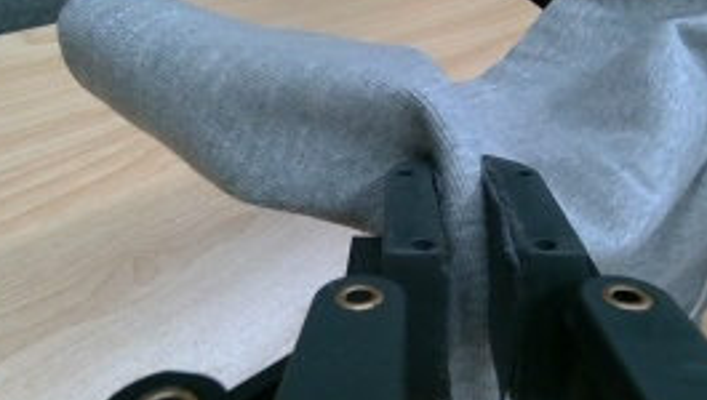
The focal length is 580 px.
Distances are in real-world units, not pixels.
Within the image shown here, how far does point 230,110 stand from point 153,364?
0.17 metres

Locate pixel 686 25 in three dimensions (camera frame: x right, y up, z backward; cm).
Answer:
(11.2, 5.8, -18.2)

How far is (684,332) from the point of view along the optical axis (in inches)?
2.40

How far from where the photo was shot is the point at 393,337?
6.3cm

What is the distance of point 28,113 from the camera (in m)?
0.31

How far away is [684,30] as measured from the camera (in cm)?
18.2

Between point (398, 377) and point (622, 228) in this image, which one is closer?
point (398, 377)

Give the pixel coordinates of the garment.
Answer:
(276, 121)

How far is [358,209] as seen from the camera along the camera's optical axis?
10.7cm

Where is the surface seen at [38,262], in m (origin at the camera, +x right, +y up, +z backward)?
(-0.135, -0.027, -0.261)

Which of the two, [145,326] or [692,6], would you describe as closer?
[692,6]

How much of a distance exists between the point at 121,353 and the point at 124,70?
0.17m

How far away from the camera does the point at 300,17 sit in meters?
0.42

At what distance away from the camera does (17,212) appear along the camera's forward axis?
274 mm

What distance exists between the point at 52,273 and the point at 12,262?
0.02 metres

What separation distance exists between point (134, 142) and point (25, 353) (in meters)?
0.12

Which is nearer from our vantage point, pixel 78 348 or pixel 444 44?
pixel 78 348

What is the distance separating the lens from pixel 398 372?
5.8 centimetres
